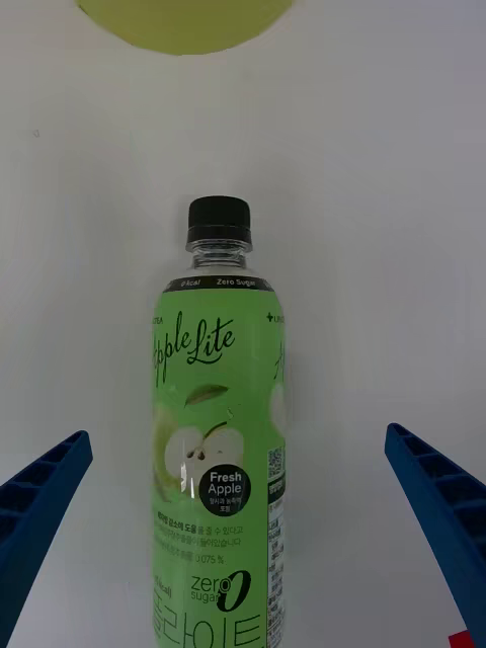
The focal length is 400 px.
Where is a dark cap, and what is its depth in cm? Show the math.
Location: (210, 217)
Edge pixels: (188, 221), (249, 221)
Size in the image = 249 − 188 = 61 px
Physical size ≈ 2.9 cm
Depth = focal length × physical size ÷ size in the image = 400 × 2.9 ÷ 61 = 19.0 cm
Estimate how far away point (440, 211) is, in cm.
23.4
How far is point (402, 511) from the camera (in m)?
0.23
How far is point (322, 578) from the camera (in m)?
0.23
